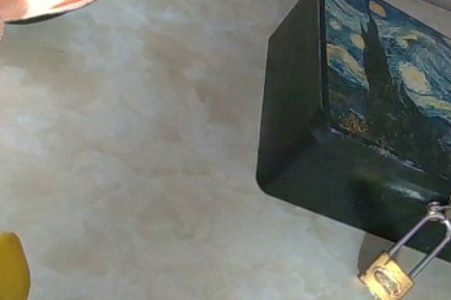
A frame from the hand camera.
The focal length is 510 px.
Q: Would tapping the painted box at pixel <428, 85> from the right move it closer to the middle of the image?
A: yes
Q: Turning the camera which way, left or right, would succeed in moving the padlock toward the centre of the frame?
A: right
